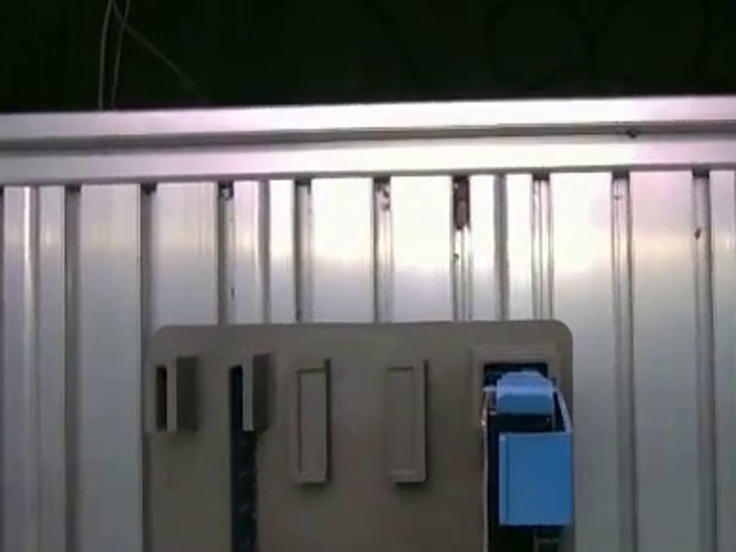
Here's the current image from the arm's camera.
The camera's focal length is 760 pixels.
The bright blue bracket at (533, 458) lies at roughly twenty-one centimetres from the camera.
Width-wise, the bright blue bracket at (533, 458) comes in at two centimetres.
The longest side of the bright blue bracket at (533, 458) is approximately four centimetres.
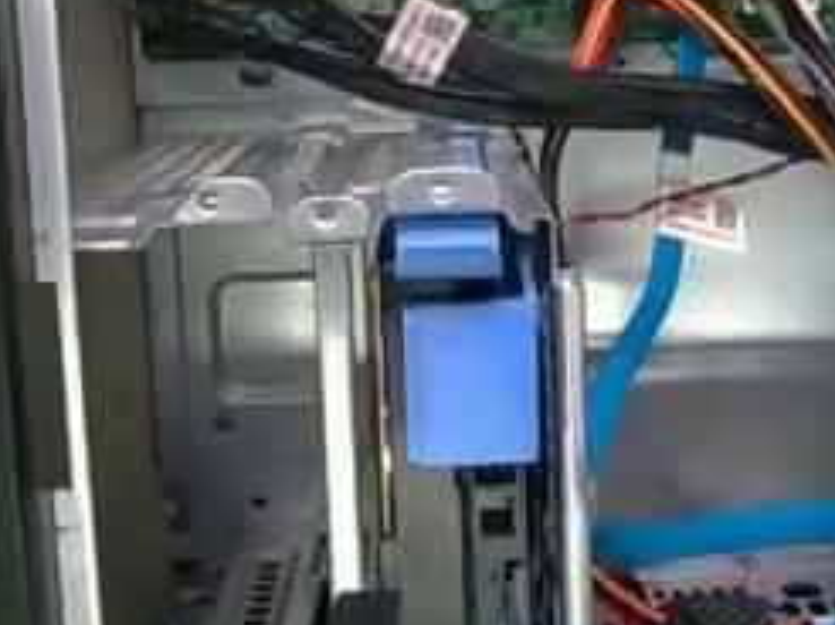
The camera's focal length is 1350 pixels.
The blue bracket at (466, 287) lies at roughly twenty-two centimetres from the camera.
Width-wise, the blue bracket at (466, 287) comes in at two centimetres.
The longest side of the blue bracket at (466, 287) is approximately four centimetres.
